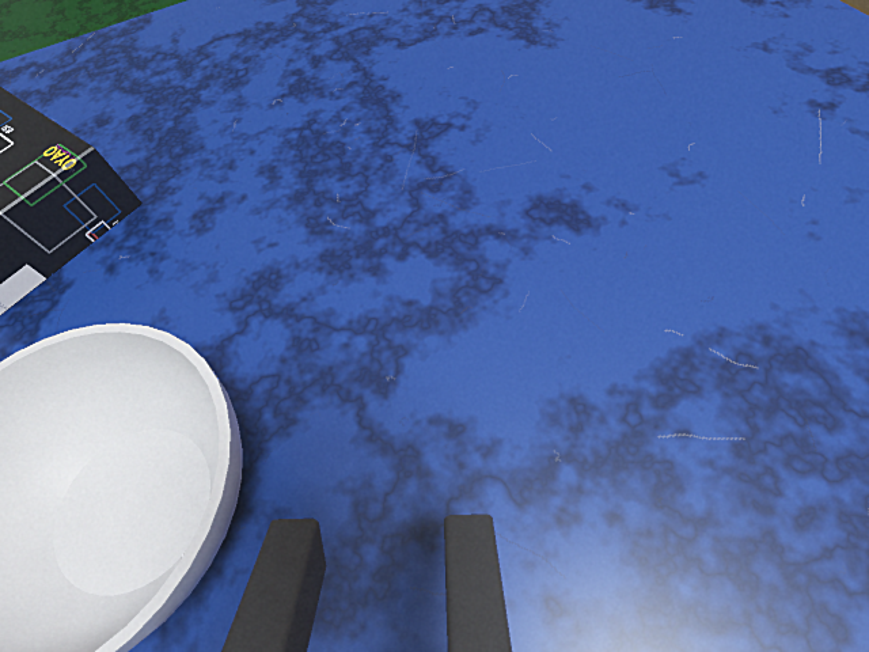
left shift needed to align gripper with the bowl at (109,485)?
Yes
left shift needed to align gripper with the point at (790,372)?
No
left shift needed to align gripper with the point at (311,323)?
Yes
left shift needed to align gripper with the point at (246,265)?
Yes
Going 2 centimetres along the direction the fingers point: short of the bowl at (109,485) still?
Yes
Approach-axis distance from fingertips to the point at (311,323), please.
Roughly 97 millimetres.
